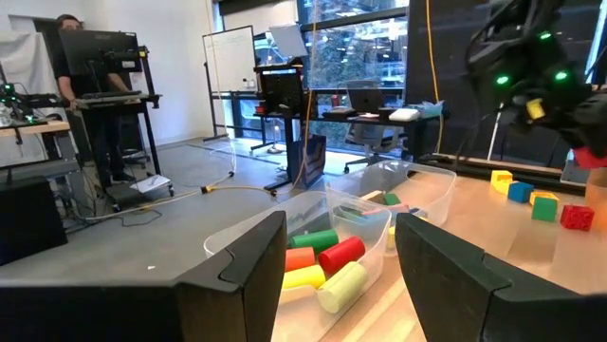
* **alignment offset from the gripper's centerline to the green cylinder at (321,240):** Right: 0.9 cm, down: 16.8 cm.
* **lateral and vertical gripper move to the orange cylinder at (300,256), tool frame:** Left: 1.8 cm, down: 16.9 cm.
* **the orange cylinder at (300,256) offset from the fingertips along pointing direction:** 22.6 cm.
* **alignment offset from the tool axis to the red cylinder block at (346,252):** Right: 4.0 cm, down: 16.9 cm.
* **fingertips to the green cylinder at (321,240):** 30.8 cm.
